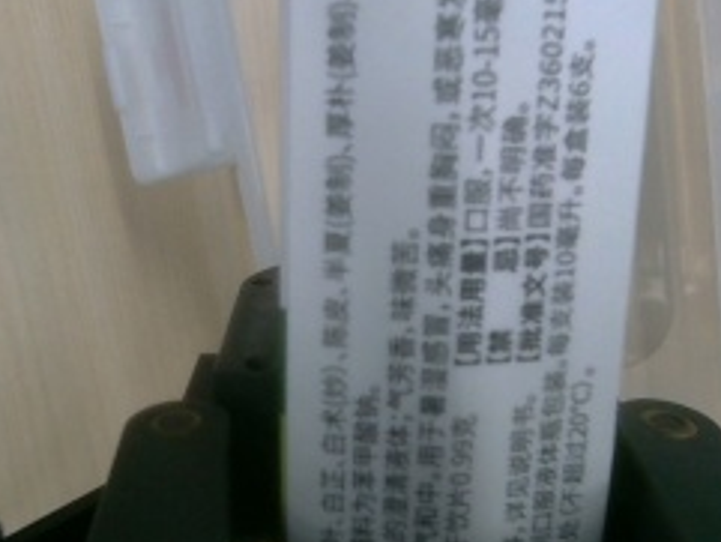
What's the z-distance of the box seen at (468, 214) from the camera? ~59 millimetres.
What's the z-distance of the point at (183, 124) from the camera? ~191 millimetres.
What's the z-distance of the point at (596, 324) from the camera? ~65 millimetres.
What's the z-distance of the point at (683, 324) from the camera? ~320 millimetres.
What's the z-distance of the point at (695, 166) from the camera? ~306 millimetres.
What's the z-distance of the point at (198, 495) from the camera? ~62 millimetres.
